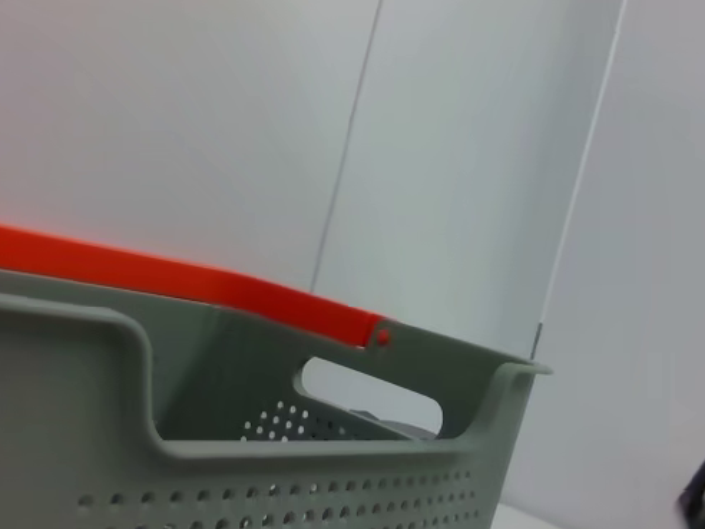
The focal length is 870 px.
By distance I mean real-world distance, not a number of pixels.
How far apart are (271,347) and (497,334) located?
388 millimetres

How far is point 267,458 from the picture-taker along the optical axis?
0.274 m

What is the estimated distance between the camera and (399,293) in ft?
2.479

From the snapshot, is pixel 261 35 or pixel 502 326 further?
pixel 502 326

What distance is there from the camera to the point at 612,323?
92.5 centimetres

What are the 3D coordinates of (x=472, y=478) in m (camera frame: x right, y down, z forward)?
(0.054, 0.097, 0.397)

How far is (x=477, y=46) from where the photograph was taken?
30.14 inches

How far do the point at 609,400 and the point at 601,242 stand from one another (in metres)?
0.168

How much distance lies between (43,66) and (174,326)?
0.176 meters

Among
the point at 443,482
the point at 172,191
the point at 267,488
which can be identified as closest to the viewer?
the point at 267,488

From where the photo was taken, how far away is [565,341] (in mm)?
951

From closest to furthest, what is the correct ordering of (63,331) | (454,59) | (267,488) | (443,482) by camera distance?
1. (63,331)
2. (267,488)
3. (443,482)
4. (454,59)

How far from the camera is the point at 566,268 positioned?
96.0cm

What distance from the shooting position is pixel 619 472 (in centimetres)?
90.2

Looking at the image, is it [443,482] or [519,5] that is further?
[519,5]

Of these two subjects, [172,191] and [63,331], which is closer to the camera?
[63,331]

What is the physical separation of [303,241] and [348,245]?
53 millimetres

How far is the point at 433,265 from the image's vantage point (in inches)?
30.95

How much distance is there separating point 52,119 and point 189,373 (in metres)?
0.184

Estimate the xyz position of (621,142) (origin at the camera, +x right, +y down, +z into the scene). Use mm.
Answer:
(286, -130, 943)

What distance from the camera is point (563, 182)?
93.4cm

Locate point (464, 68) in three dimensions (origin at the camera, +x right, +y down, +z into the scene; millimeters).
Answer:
(96, -168, 757)

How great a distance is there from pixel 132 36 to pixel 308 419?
0.253m
